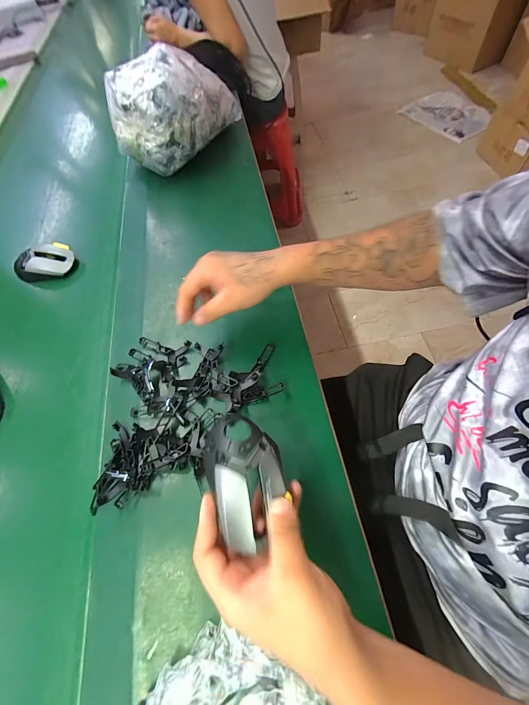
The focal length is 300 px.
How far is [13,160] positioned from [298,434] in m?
1.760

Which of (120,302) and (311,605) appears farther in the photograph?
(120,302)

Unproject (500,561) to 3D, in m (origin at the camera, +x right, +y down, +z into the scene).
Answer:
(0.212, 0.188, 0.269)

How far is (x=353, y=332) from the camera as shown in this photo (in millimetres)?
1267

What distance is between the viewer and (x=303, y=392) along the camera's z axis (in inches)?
16.38

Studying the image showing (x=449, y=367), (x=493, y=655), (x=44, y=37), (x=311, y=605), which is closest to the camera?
(x=311, y=605)

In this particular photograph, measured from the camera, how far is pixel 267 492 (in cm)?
26.0

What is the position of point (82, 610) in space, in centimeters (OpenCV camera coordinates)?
(-19.2, 27.3, 31.6)

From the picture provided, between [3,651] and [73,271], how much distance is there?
0.519 metres

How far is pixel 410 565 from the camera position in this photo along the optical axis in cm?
43.6

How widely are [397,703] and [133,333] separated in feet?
1.533

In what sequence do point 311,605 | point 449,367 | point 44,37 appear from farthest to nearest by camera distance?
point 44,37
point 449,367
point 311,605

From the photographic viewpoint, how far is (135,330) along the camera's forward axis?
462mm

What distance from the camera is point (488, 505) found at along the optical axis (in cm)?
27.6

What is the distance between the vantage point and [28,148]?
1.322 m

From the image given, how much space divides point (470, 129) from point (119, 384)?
87.15 inches

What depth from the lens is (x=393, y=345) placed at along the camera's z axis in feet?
3.993

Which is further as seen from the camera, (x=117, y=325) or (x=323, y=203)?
(x=323, y=203)

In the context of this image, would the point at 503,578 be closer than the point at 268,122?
Yes

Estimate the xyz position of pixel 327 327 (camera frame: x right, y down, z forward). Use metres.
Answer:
(0.268, -0.107, 1.270)

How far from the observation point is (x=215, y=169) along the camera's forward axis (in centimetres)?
66.6

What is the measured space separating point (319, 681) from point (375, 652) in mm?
49

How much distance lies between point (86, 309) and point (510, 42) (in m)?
2.640
